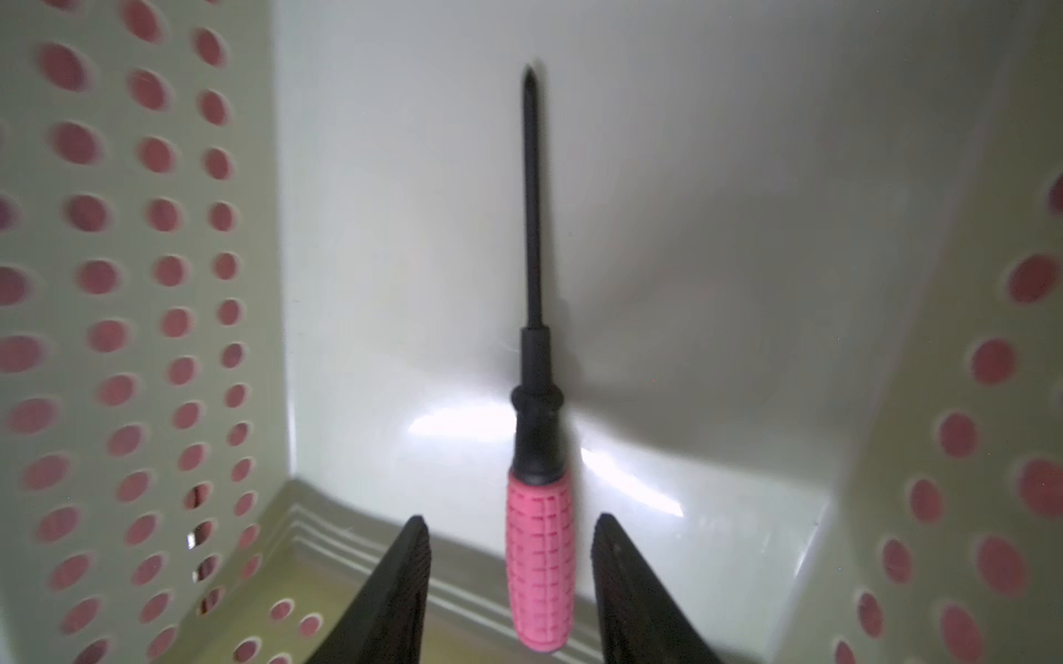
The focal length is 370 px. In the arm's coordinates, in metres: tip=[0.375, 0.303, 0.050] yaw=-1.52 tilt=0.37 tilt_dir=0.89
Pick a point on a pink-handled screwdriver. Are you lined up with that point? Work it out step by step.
Pink-handled screwdriver: at (537, 546)
Spot straight below the gripper: (536, 494)
Error right in the picture ≈ 0.001 m
Error up in the picture ≈ -0.016 m
Picture right, in the arm's axes = (cos(yaw), sin(yaw)) = (cos(-1.52), sin(-1.52)) = (0.051, -0.999)
Picture up, in the arm's axes = (-sin(yaw), cos(yaw)) = (0.999, 0.051)
Move = error right * picture right + error up * picture up = 0.001 * (0.051, -0.999) + (-0.016) * (0.999, 0.051) = (-0.016, -0.002) m
Goal = tip + move = (0.375, 0.303) + (-0.016, -0.002) = (0.359, 0.301) m
Length of the move = sqrt((-0.016)^2 + (-0.002)^2) = 0.016 m
Lined up (within 0.02 m)? 0.016 < 0.02, so yes
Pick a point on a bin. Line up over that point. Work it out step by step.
Bin: at (403, 229)
Spot straight below the gripper: (536, 494)
Error right in the picture ≈ -0.047 m
Error up in the picture ≈ 0.072 m
Picture right, in the arm's axes = (cos(yaw), sin(yaw)) = (cos(-1.52), sin(-1.52)) = (0.051, -0.999)
Picture up, in the arm's axes = (-sin(yaw), cos(yaw)) = (0.999, 0.051)
Move = error right * picture right + error up * picture up = -0.047 * (0.051, -0.999) + 0.072 * (0.999, 0.051) = (0.070, 0.051) m
Goal = tip + move = (0.375, 0.303) + (0.070, 0.051) = (0.445, 0.354) m
Length of the move = sqrt(0.070^2 + 0.051^2) = 0.087 m
Lined up before moving (within 0.02 m)? 0.087 >= 0.02, so no
